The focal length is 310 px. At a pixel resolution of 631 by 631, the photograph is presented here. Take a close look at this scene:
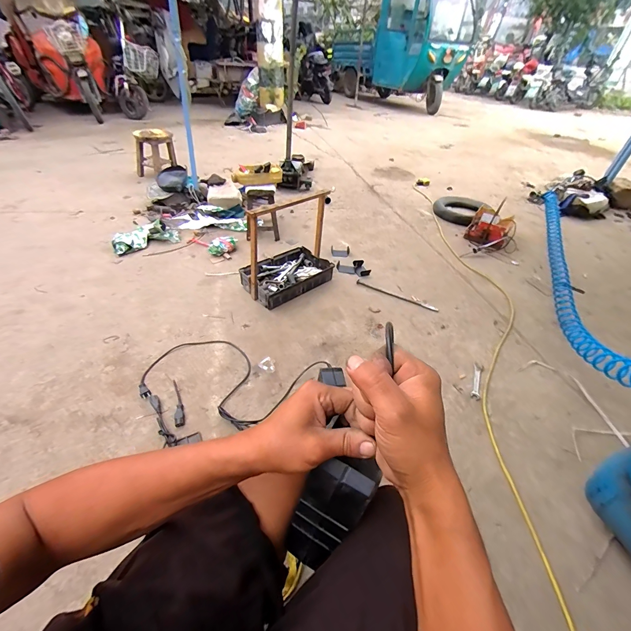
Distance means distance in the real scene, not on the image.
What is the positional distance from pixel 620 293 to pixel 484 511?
113.2cm

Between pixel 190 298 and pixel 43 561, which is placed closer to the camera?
pixel 43 561

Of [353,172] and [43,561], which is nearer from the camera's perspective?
[43,561]

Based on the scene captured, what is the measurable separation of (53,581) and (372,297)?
1.107 metres

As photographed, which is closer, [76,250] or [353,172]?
[76,250]

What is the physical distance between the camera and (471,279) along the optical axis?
1308 mm

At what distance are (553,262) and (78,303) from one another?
1914mm

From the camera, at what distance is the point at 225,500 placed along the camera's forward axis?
35.2 cm

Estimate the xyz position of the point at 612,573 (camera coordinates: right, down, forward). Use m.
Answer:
(0.595, 0.516, 0.615)

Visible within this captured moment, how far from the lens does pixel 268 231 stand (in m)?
1.424

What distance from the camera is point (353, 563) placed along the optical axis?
0.315 m

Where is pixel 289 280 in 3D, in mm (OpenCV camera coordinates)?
(-101, -133, 1179)

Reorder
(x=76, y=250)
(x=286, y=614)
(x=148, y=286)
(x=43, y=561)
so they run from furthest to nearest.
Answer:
(x=76, y=250) > (x=148, y=286) > (x=286, y=614) > (x=43, y=561)

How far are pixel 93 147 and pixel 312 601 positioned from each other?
2711 mm

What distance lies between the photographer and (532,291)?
123.1cm

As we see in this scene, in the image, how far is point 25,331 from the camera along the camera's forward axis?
98.7cm

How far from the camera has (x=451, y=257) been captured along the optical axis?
1417 millimetres

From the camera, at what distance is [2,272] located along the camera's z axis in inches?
46.86

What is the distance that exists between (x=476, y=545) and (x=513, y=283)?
1304 millimetres

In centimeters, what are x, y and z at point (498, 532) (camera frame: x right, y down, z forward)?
(40.2, 47.8, 67.4)

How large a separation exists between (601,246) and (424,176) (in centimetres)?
108.1

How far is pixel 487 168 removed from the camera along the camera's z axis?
217.0 centimetres

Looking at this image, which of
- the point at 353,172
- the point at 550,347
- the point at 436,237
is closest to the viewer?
the point at 550,347
